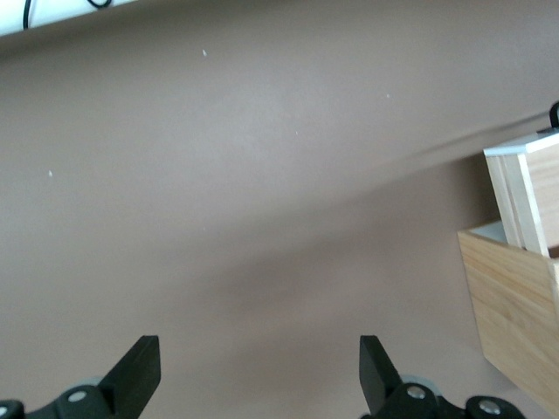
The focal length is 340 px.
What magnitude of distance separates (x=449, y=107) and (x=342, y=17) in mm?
229

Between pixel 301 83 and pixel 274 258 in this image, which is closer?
pixel 301 83

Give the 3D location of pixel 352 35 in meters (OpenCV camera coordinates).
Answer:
(0.112, -0.283, 0.535)

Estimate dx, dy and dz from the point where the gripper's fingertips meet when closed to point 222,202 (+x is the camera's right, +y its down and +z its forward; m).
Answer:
(-0.089, -0.081, 0.399)

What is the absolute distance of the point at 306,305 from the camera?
59.8cm

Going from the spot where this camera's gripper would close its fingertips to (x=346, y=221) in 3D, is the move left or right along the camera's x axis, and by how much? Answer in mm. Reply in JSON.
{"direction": "right", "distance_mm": 120}

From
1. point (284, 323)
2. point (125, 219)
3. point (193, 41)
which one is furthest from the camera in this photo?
point (284, 323)

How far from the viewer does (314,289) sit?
1.949ft

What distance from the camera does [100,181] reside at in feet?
1.796

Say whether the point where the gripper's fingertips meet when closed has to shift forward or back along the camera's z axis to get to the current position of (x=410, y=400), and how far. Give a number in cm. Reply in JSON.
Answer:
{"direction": "back", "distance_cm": 6.5}

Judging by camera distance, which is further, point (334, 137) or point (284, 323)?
point (284, 323)

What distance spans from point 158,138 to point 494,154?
495 millimetres

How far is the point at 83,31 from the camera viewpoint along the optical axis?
51.4 centimetres

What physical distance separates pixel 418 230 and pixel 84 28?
2.067ft

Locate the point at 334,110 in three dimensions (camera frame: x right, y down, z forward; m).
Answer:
(0.084, -0.168, 0.551)

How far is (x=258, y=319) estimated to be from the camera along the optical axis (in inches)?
23.50

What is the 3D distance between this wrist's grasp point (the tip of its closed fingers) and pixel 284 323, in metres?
0.456

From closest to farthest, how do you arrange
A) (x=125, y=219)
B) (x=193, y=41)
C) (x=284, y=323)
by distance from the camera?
(x=193, y=41) → (x=125, y=219) → (x=284, y=323)

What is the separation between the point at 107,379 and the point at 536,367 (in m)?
0.587

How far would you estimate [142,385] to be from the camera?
13.3 cm

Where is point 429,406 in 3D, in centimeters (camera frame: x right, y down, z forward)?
(4.2, 5.6, 9.7)

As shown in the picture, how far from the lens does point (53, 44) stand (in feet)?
1.687

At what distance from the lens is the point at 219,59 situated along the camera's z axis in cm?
53.0

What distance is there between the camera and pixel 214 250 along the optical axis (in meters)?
0.575

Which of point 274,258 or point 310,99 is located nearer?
point 310,99

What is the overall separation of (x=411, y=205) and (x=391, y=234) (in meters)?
0.060

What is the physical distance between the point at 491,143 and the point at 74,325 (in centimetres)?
78.3
